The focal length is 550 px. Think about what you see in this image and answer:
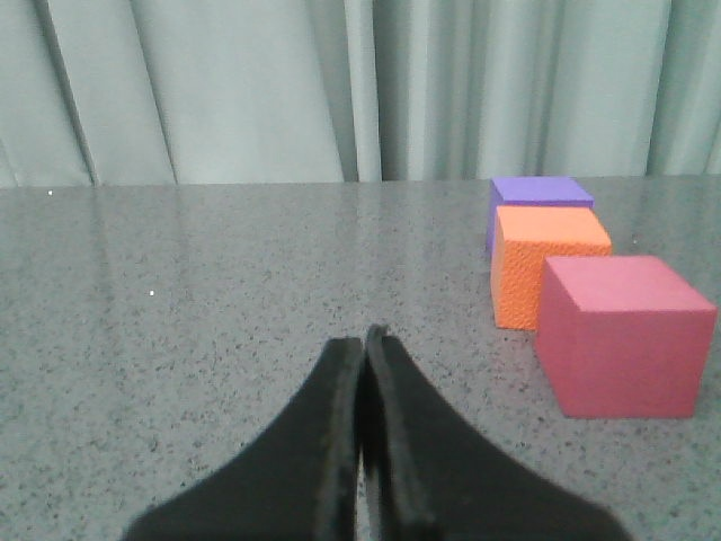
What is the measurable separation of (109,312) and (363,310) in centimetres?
16.8

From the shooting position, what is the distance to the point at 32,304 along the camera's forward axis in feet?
1.254

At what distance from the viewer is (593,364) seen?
0.250 meters

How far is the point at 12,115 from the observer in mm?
614

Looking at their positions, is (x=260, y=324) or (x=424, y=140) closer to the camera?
(x=260, y=324)

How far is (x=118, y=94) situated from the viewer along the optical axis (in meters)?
0.599

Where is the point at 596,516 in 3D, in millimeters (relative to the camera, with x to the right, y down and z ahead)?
(25, 29, 60)

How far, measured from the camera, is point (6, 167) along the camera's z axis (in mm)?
641

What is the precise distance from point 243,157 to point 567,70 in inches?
15.01

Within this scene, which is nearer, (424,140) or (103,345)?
(103,345)

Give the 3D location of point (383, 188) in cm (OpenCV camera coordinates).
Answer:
(2.5, -6.3, 61.8)

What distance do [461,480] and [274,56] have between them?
59.1cm

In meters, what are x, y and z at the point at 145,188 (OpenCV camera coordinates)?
(-0.248, -0.065, 0.638)

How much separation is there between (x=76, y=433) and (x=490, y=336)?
22.5 cm

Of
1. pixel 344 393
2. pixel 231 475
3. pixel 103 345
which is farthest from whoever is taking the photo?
pixel 103 345

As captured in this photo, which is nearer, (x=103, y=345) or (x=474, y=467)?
(x=474, y=467)

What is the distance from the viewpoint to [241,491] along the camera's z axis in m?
0.064

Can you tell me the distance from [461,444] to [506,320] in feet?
0.891

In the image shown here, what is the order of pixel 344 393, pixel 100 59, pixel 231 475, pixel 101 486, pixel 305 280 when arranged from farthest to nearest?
1. pixel 100 59
2. pixel 305 280
3. pixel 101 486
4. pixel 344 393
5. pixel 231 475

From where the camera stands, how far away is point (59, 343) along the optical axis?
337mm

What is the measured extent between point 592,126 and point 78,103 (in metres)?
0.570

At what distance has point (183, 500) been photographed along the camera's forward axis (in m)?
0.062

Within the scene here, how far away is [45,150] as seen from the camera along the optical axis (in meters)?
0.632
